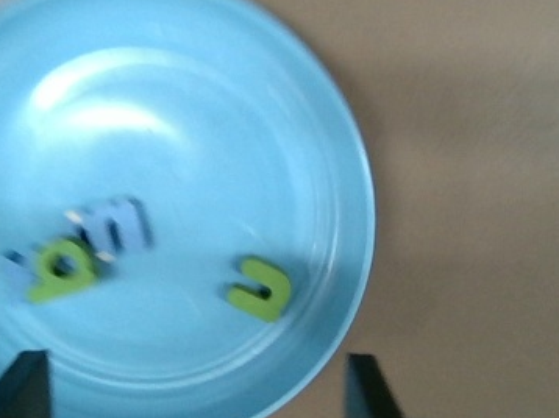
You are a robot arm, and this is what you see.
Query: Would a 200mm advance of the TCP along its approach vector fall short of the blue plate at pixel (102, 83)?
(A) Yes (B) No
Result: (B)
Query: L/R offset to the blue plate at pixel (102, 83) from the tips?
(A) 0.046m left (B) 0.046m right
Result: (A)
